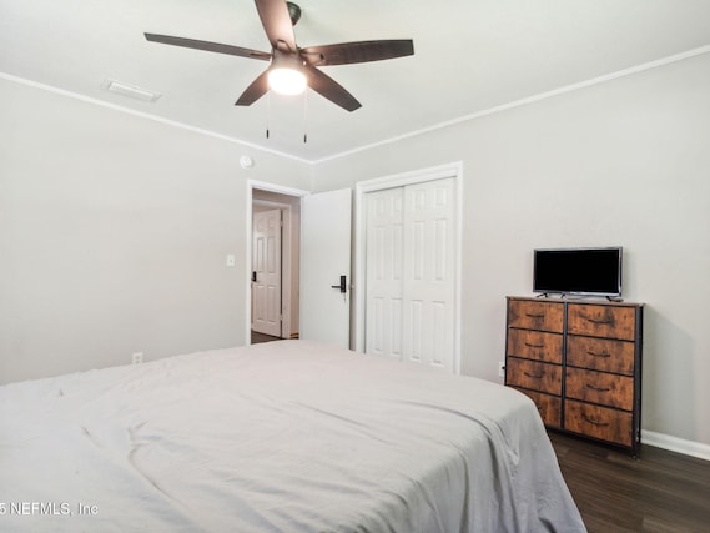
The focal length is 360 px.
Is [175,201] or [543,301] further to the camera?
[175,201]

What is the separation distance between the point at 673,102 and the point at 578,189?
71 centimetres

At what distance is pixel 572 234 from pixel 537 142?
0.77m

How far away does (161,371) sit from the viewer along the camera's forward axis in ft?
5.79

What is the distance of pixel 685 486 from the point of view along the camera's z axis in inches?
74.6

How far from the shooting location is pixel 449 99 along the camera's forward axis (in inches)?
113

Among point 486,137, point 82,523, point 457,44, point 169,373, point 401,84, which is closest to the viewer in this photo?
point 82,523

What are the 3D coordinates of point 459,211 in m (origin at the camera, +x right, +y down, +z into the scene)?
(0.94, -0.49, 3.25)

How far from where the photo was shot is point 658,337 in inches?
91.4

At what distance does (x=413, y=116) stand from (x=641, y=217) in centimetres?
189

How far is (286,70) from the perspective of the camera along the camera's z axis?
1797 millimetres

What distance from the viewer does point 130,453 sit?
100cm

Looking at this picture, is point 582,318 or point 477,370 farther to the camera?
point 477,370

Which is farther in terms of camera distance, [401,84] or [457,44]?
[401,84]

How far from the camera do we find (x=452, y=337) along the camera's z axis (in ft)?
10.9

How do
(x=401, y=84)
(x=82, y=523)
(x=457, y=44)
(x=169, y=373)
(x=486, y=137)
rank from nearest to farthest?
1. (x=82, y=523)
2. (x=169, y=373)
3. (x=457, y=44)
4. (x=401, y=84)
5. (x=486, y=137)

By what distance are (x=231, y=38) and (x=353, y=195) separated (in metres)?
2.21

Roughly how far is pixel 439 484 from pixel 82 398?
4.39ft

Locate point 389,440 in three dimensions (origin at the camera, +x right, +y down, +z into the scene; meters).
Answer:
(0.10, 0.51, 1.07)

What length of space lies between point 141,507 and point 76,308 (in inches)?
105

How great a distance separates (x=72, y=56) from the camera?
2344 mm

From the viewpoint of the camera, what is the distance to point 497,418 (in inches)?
49.9

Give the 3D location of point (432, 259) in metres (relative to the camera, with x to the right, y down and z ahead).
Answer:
(0.75, -0.07, 3.49)
